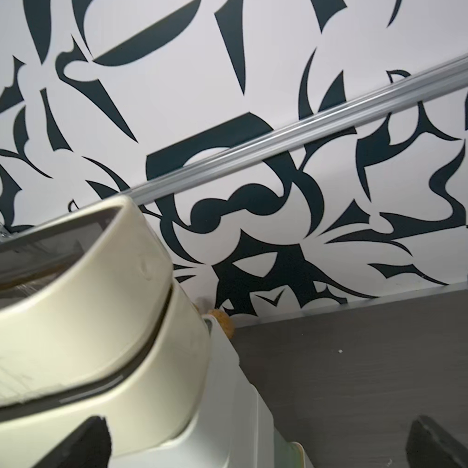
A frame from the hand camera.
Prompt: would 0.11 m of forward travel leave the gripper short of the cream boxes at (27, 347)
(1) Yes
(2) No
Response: (2) No

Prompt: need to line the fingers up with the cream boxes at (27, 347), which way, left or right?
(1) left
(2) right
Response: (1) left

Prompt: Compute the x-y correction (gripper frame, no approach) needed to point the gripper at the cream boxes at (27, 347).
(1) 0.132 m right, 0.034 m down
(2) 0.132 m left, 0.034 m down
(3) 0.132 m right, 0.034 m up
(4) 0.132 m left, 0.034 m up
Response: (2) 0.132 m left, 0.034 m down

